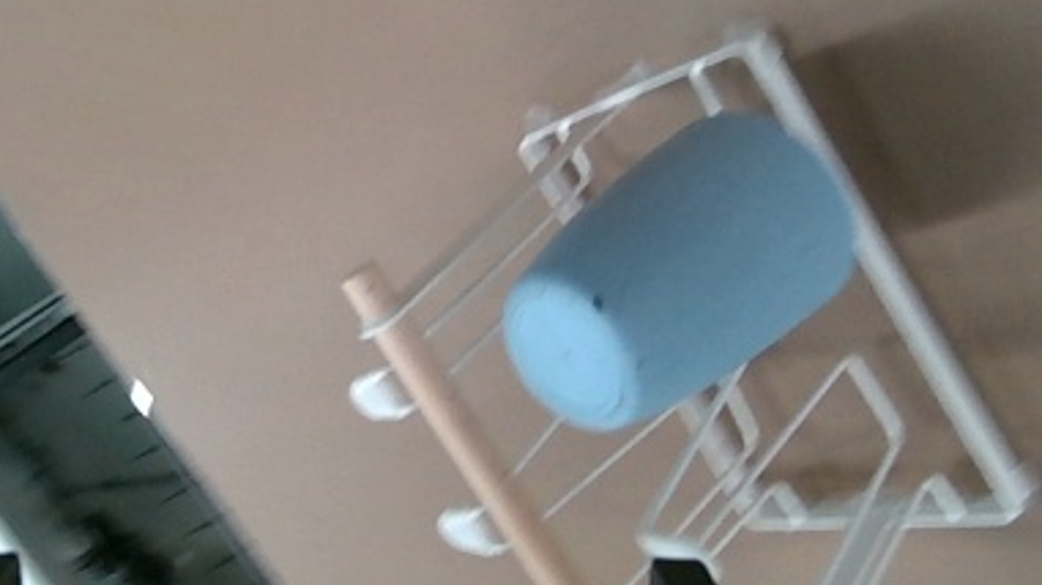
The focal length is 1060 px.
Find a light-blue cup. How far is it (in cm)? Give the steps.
Position in the image: (717, 241)
Edge pixels: (528, 389), (822, 164)
Apparent span = sqrt((822 - 528)^2 + (389 - 164)^2) = 370 px
True span ≈ 11.9 cm
Depth = focal length * true span / apparent span = 1060 * 11.9 / 370 = 34.1 cm
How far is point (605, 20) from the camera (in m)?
0.442
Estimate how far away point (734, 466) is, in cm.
51.8
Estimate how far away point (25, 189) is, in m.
0.913
